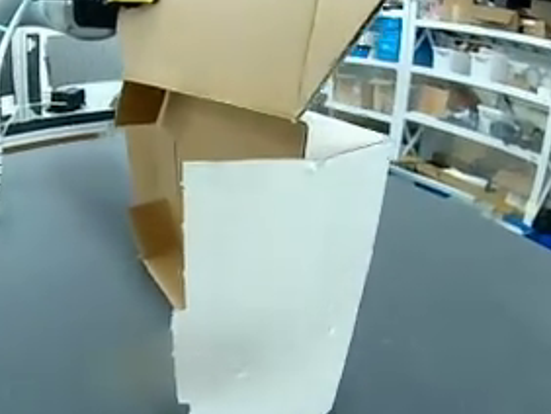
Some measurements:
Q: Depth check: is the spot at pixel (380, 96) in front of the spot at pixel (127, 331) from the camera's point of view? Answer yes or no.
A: No
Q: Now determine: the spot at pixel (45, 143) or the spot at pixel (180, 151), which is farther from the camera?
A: The spot at pixel (45, 143) is more distant.
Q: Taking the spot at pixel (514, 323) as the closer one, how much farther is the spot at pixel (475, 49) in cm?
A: The spot at pixel (475, 49) sits 225.9cm further back.
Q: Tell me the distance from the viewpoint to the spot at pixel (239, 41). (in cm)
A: It's about 14.5cm away.
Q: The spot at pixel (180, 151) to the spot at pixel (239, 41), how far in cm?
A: That's roughly 15.8cm.
